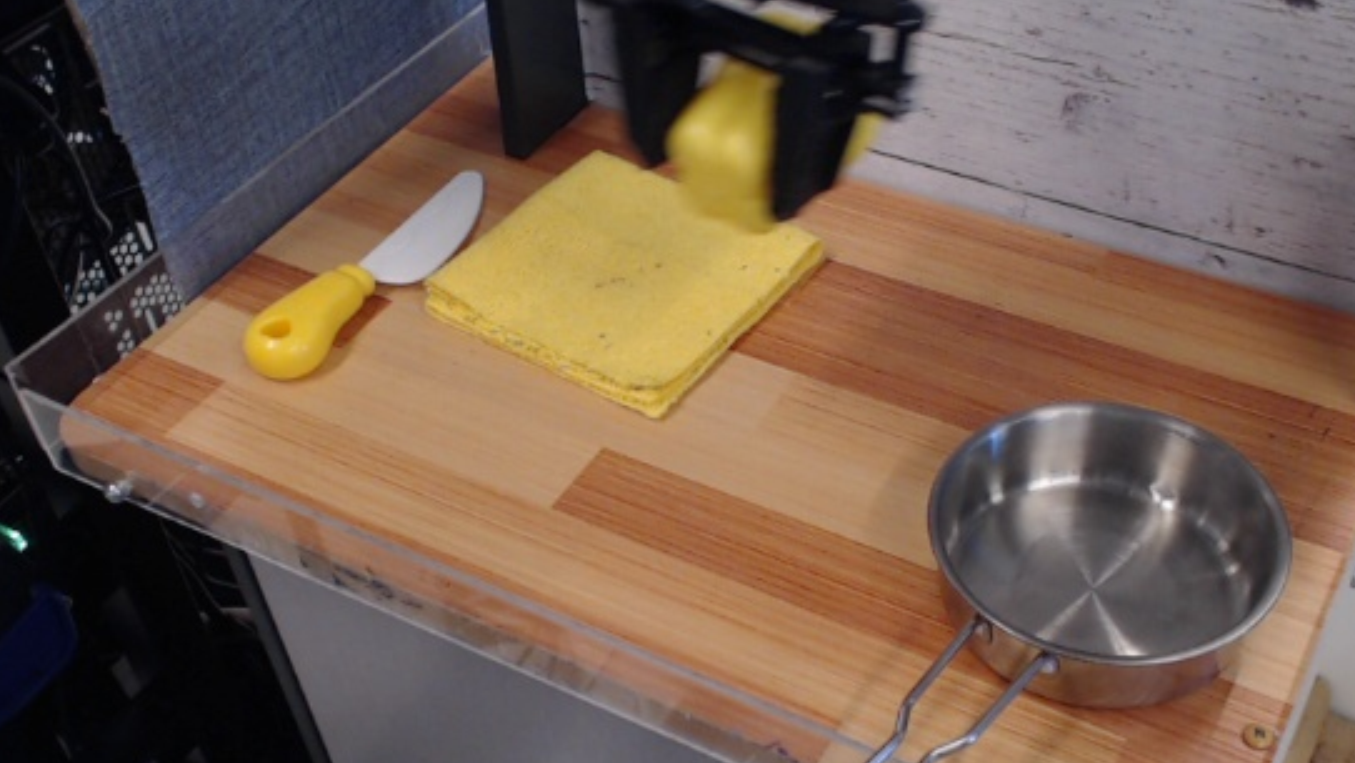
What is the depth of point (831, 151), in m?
0.423
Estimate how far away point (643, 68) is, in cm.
41.3
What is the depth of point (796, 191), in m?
0.409
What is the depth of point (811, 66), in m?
0.383
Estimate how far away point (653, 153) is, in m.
0.436
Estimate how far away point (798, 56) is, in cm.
39.1
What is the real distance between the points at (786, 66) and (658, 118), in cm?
5.7
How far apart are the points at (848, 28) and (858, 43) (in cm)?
0.5
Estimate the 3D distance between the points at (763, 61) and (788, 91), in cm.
1.7
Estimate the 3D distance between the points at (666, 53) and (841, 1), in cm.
6.3
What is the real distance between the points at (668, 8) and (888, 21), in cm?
6.9
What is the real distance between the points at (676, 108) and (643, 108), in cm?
1.7
